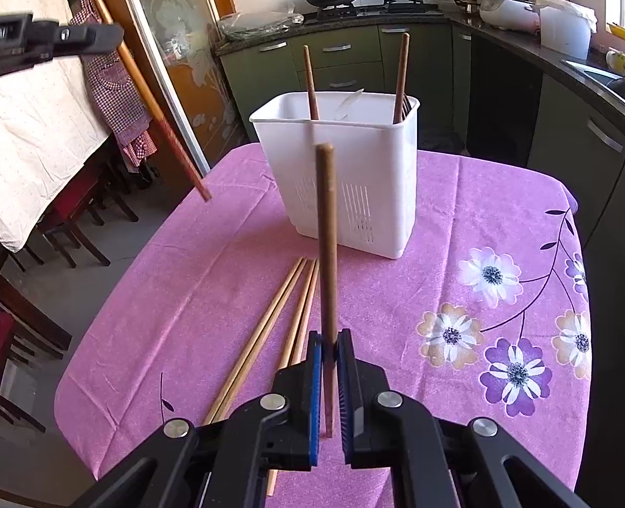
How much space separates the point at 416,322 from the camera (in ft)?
0.879

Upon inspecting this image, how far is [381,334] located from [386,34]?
5.307 ft

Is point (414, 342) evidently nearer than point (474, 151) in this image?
Yes

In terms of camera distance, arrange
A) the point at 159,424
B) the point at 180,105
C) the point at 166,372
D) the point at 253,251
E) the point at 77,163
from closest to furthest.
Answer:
the point at 159,424 → the point at 166,372 → the point at 253,251 → the point at 77,163 → the point at 180,105

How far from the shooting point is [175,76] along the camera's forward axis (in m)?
1.116

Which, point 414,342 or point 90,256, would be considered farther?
point 90,256

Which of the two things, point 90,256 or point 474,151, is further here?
point 90,256

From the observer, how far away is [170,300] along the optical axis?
35.3 cm

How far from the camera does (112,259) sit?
1.669 m

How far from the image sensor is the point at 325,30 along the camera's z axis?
1.292 meters

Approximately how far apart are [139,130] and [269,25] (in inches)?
36.35

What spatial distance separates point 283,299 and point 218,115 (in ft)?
4.956

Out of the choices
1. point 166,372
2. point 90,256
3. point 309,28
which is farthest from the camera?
point 90,256

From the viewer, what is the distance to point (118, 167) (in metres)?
1.848

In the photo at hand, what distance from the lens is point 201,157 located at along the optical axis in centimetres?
130.7

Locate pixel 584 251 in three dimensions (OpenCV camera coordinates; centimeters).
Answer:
(70.6, -1.8, 56.6)

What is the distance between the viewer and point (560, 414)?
171 mm

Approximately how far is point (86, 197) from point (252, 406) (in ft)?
6.584

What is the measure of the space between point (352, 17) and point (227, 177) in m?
1.392

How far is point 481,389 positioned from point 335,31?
166.9 cm

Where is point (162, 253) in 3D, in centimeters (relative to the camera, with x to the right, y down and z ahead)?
(-22.0, -0.2, 41.6)

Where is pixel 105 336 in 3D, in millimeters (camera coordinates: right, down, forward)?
(-281, 107, 337)

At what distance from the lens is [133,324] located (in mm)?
340
